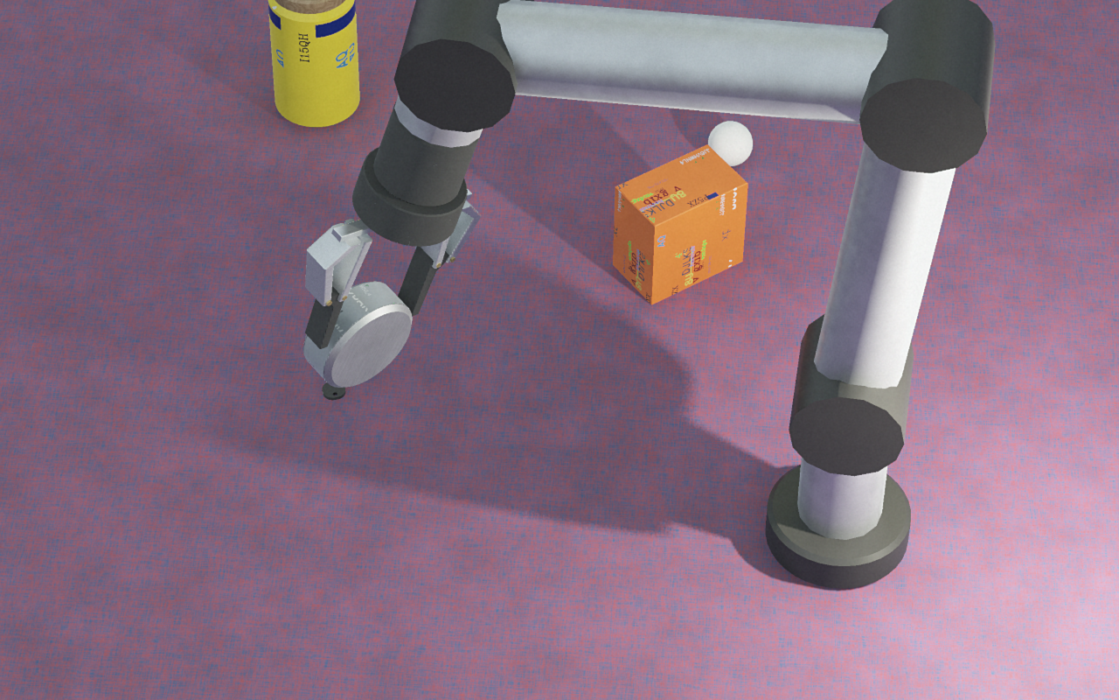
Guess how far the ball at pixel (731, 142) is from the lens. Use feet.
9.5

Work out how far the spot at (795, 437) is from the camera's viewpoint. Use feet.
8.1

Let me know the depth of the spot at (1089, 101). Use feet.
9.8

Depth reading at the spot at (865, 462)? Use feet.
8.2

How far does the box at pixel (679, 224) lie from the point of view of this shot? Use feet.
9.0

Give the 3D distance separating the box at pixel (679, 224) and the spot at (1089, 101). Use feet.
1.5

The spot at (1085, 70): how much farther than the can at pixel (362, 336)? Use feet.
1.7

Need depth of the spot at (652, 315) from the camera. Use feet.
9.2

